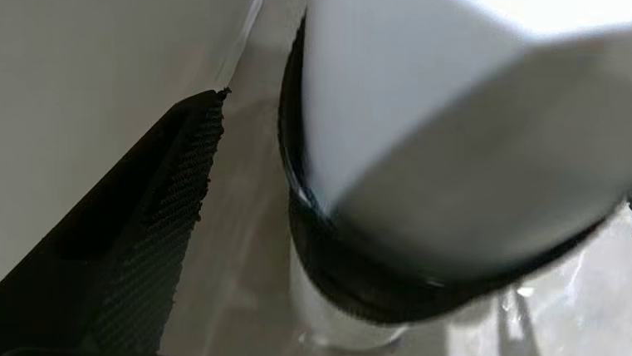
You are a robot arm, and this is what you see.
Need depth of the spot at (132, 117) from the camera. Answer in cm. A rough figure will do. 22 cm
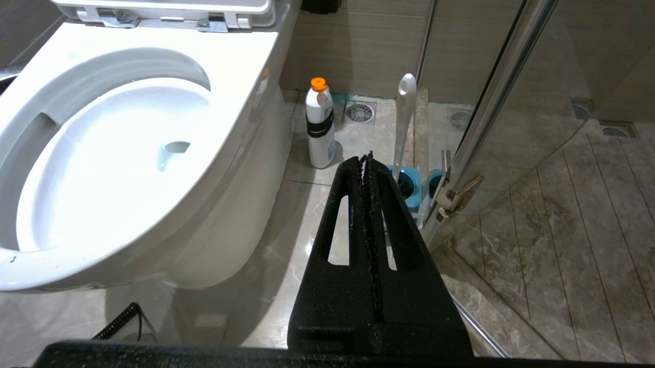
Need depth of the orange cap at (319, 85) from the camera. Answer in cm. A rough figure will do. 71 cm
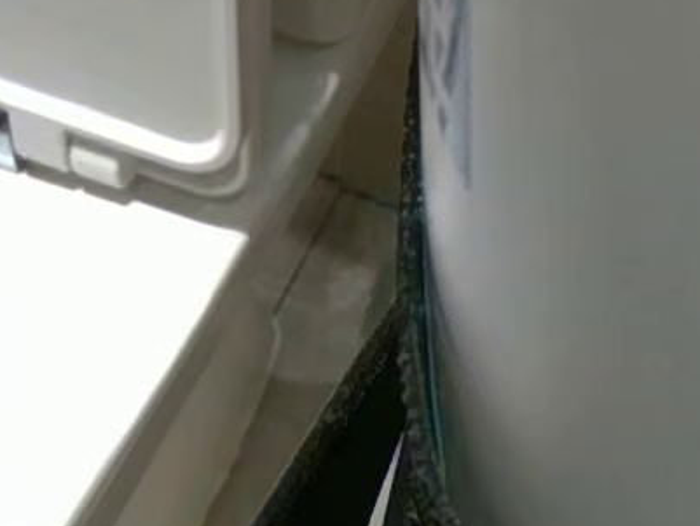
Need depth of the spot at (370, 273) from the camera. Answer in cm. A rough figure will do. 97 cm
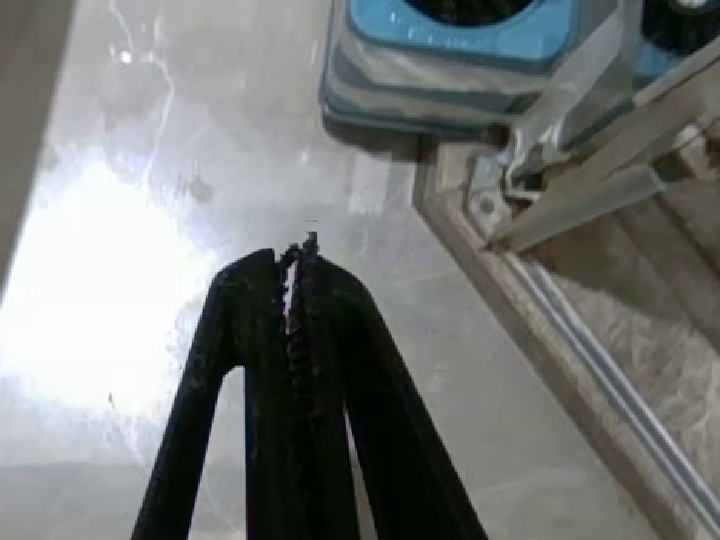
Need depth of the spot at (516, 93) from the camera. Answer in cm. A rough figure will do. 51 cm
